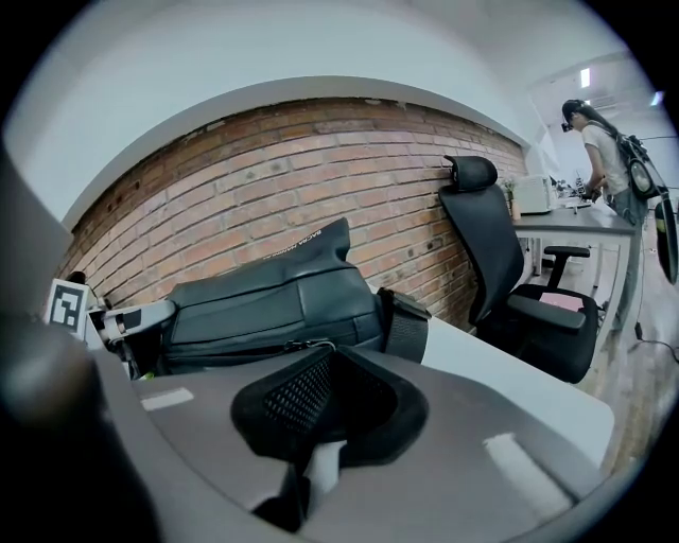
1. depth from camera for the bag near (x=265, y=293)
Measure in inches.
5 in
2. How far is the spot at pixel (x=317, y=318) from where the picture was taken in inches?
5 in
3. I'm trying to tell which is farther from the camera, the spot at pixel (x=216, y=233) or the spot at pixel (x=382, y=216).
The spot at pixel (x=382, y=216)
4. Which sits further from the lens, the spot at pixel (x=227, y=175) or the spot at pixel (x=370, y=130)?
The spot at pixel (x=370, y=130)
